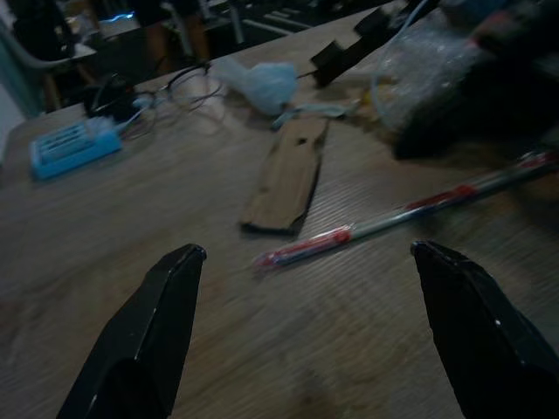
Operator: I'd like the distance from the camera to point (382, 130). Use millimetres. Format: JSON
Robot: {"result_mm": 319}
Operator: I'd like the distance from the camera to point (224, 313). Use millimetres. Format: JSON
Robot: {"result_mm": 201}
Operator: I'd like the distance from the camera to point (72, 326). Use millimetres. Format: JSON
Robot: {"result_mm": 212}
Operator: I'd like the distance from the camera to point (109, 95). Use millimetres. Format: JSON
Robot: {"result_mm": 410}
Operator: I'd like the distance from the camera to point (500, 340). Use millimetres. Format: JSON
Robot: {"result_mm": 68}
